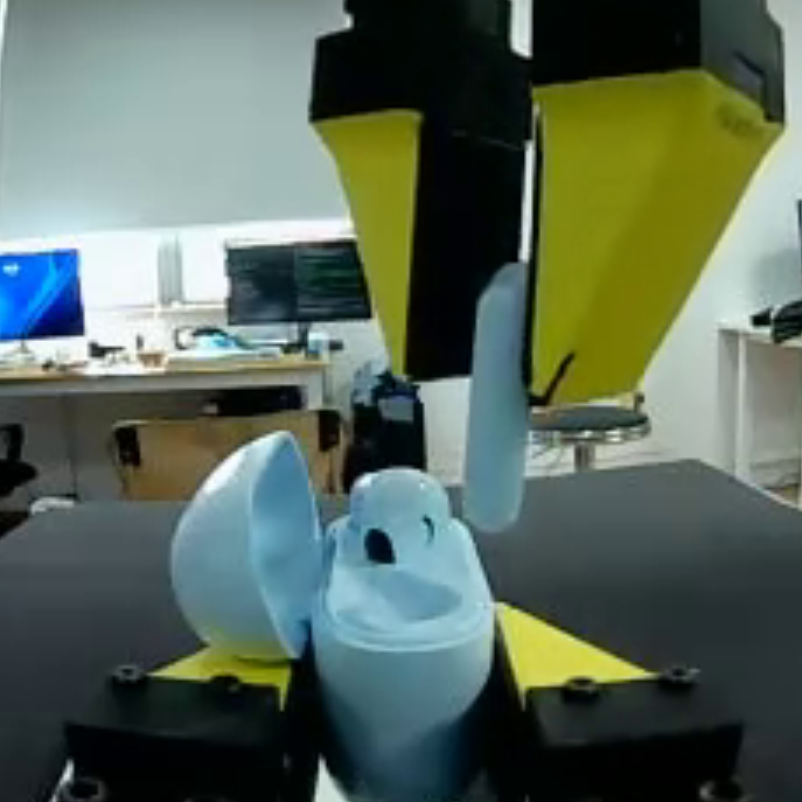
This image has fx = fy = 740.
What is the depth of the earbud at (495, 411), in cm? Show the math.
True span ≈ 3.2 cm
Edge pixels: (495, 274), (495, 530)
Span in pixels = 530 - 274 = 256 px
Distance from the camera = focal length × true span / span in pixels = 740 × 3.2 / 256 = 9.2 cm
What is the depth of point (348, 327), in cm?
275.6
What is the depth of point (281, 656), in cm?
9.2
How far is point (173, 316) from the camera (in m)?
2.720
